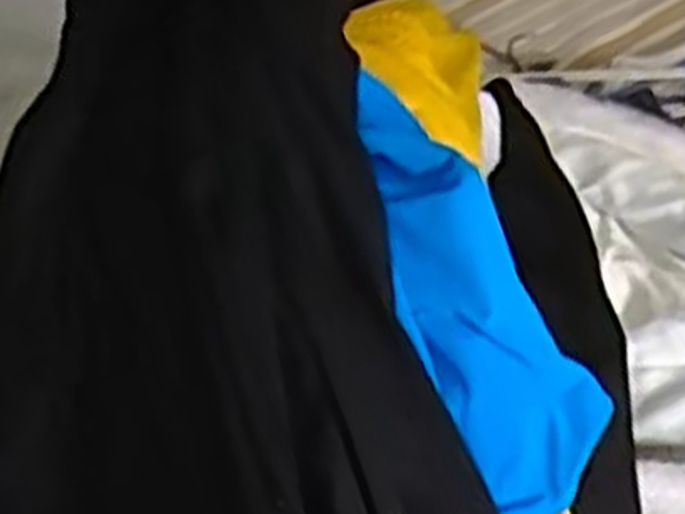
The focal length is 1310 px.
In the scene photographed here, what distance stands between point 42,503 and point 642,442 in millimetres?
315

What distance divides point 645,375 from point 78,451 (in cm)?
30.8

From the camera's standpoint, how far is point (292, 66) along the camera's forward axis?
2.077 feet

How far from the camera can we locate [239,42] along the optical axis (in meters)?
0.653

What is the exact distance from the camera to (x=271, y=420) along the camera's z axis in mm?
612

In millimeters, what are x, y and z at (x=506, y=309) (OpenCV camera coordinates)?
(77, 25, 613)

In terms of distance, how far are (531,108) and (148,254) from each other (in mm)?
320

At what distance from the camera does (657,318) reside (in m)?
0.749

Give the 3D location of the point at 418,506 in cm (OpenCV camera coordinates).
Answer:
(3.3, 10.8, 56.6)

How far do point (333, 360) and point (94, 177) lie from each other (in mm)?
174

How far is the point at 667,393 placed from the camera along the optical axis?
721 mm

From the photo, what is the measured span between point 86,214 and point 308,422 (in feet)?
0.537

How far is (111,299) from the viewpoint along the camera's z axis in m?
0.631

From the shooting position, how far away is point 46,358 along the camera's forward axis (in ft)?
2.119

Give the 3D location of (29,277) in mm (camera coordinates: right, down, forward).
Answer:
(-160, 11, 698)

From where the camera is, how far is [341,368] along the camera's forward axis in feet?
1.920

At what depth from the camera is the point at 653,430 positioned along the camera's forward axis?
2.329 feet

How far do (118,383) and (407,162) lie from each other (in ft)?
0.566
